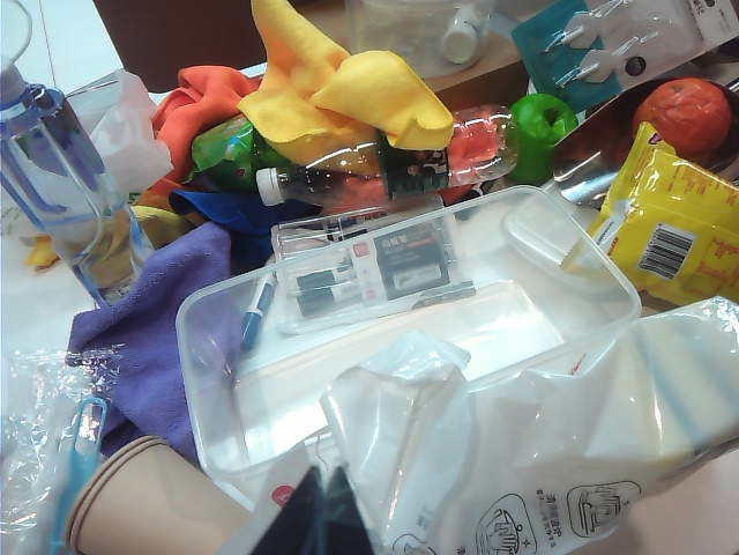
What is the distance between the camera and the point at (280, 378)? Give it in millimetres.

423 millimetres

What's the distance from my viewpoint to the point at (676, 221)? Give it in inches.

15.0 inches

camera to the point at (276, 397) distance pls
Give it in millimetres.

413 millimetres

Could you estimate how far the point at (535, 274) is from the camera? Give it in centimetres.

46.1 centimetres

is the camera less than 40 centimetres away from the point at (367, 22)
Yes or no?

no

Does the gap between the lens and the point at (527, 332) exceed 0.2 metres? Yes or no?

yes

